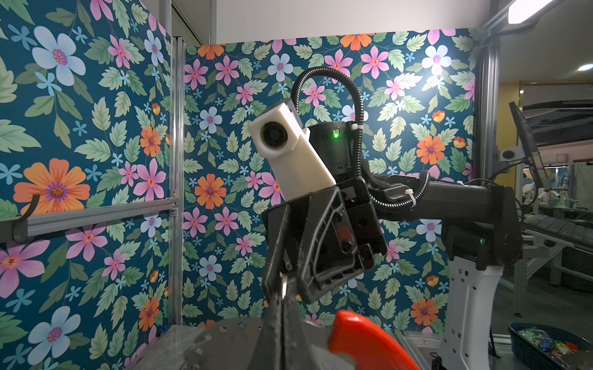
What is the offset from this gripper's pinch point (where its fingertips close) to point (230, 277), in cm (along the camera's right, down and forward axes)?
(-19.6, 25.7, 66.3)

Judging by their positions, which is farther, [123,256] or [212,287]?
[212,287]

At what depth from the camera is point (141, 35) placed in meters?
0.599

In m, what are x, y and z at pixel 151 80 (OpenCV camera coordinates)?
(-0.410, -0.311, 0.641)

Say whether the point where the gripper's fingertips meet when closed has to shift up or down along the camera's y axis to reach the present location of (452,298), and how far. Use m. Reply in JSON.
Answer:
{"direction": "down", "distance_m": 0.146}

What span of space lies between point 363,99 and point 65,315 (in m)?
0.927

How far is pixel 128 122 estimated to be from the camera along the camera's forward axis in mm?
561

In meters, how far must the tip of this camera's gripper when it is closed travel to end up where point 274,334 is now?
0.025

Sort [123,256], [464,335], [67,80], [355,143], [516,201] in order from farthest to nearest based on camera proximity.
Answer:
[123,256]
[67,80]
[464,335]
[516,201]
[355,143]

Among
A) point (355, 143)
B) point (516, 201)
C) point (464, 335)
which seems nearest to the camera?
point (355, 143)

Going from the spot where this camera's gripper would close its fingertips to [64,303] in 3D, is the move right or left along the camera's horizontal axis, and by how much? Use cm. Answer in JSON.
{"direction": "left", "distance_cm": 44.9}

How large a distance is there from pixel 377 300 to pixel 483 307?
38.9 cm

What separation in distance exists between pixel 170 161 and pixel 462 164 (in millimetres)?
986

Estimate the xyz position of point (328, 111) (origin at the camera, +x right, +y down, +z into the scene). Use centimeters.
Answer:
(15.1, -24.4, 70.7)

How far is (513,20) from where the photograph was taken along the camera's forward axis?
544 mm

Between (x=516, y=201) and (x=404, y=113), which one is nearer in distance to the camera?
(x=516, y=201)

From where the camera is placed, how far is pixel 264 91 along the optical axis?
72.9 centimetres

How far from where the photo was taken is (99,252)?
1.623ft

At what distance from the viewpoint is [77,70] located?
1.417 ft

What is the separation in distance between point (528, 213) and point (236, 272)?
755 millimetres

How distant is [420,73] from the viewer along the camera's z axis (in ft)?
2.212

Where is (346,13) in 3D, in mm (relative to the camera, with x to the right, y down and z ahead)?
(221, -574, 728)

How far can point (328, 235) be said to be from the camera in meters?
0.154

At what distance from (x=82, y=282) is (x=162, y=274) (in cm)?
27.1

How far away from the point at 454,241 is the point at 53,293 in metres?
0.782

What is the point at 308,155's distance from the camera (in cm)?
18.0

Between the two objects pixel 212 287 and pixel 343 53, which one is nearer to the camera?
pixel 343 53
